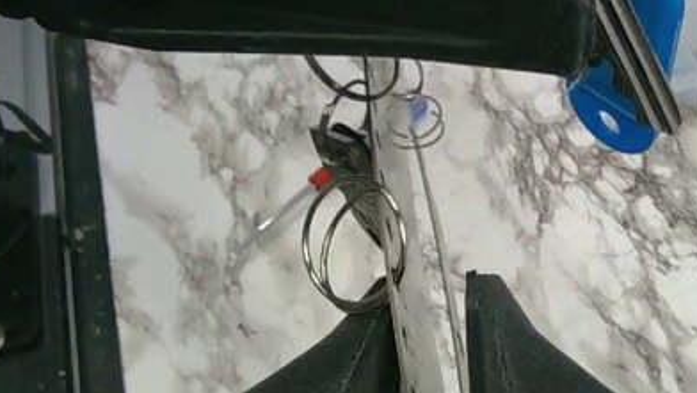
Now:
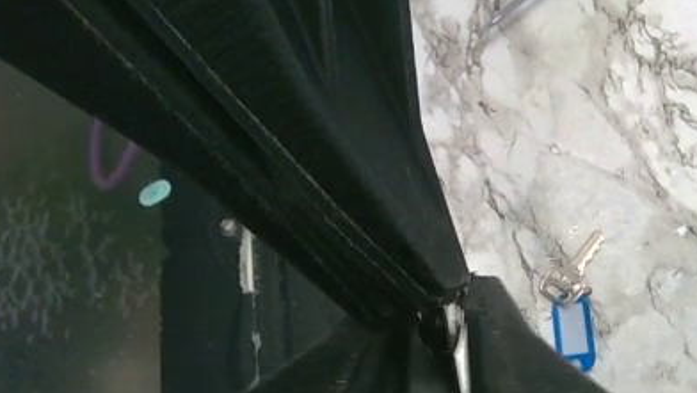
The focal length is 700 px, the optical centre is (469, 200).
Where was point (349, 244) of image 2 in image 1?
moved
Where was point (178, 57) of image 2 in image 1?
moved
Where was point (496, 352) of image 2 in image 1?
on the gripper
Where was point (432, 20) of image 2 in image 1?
[187, 241]
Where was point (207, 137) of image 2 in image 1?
moved
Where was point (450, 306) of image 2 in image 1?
moved
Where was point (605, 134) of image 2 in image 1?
hidden
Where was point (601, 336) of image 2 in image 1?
out of view
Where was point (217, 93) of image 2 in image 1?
moved
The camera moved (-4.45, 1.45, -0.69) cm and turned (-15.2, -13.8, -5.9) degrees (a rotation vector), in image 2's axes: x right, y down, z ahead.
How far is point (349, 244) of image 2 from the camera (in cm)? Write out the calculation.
Same point in image 1: it moved, so can't triangulate
Depth by eye: about 9.8 cm
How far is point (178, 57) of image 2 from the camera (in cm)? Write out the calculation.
Same point in image 1: it moved, so can't triangulate
Depth by eye: about 8.1 cm
